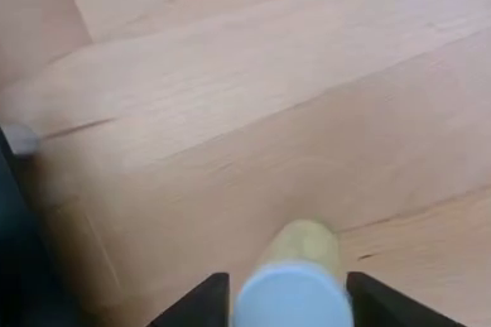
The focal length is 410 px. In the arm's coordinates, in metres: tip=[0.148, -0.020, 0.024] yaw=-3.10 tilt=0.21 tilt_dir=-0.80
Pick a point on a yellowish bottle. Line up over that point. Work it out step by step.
Yellowish bottle: at (295, 306)
Where the gripper would land: (284, 293)
Offset right in the image ≈ 0.003 m
Offset up in the image ≈ 0.006 m (measured parallel to the ground, though from here the point appears below the landing spot)
Image right, in the arm's axes = (cos(yaw), sin(yaw)) = (cos(-3.10), sin(-3.10)) = (-0.999, -0.042)
Image up, in the arm's axes = (-sin(yaw), cos(yaw)) = (0.042, -0.999)
Move = offset right × image right + offset up × image up = 0.003 × (-0.999, -0.042) + 0.006 × (0.042, -0.999) = (-0.003, -0.006) m
Goal = tip + move = (0.148, -0.020) + (-0.003, -0.006) = (0.145, -0.026) m
Length of the move = √((-0.003)² + (-0.006)²) = 0.007 m
Lined up before moving (within 0.02 m)? 0.007 < 0.02, so yes
